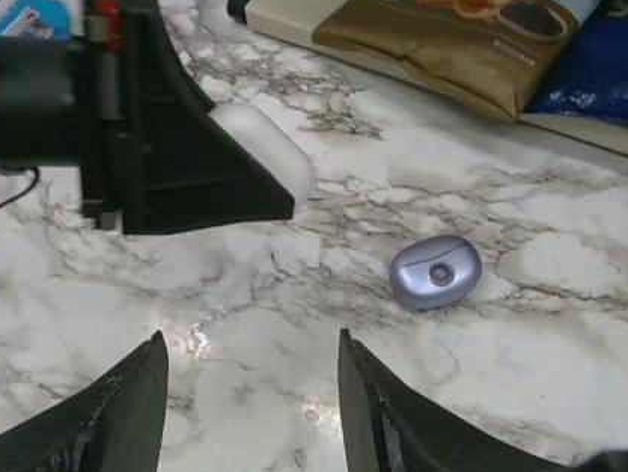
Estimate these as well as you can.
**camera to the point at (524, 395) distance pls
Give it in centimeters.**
Approx. 38.6 cm.

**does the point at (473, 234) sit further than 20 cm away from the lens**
Yes.

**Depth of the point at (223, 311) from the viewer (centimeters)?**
Approx. 44.2 cm.

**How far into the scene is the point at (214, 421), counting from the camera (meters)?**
Approx. 0.402 m.

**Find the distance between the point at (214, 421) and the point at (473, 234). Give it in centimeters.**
Approx. 23.2 cm.

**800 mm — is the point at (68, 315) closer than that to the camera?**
Yes.

